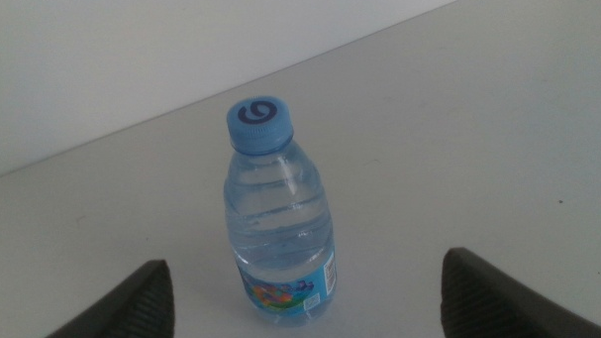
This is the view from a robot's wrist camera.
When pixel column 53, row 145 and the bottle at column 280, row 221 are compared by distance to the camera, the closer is the bottle at column 280, row 221.
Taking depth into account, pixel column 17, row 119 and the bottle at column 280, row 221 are 34.7 centimetres apart.
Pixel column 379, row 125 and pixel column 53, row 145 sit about 35.1 centimetres from each other.
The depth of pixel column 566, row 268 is 32.6 centimetres.
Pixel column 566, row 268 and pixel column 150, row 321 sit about 32.0 centimetres from each other.
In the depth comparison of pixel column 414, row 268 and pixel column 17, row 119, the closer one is pixel column 414, row 268.
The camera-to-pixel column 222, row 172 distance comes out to 45.0 centimetres.
